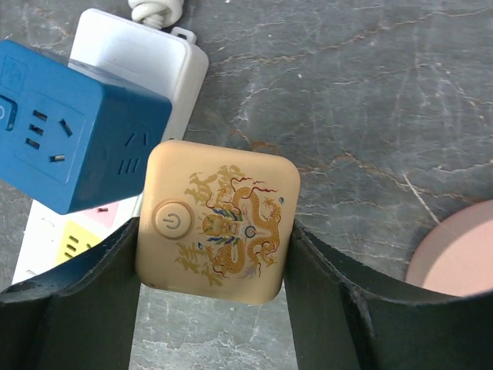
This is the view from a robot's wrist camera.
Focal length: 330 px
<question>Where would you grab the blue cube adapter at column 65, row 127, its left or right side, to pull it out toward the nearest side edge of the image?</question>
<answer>Left.</answer>
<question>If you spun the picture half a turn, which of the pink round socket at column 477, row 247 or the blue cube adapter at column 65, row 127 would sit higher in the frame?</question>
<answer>The pink round socket.</answer>
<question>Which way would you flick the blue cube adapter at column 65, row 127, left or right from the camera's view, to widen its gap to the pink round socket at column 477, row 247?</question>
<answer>Left.</answer>
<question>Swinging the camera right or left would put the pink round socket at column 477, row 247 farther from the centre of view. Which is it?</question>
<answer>Left.</answer>
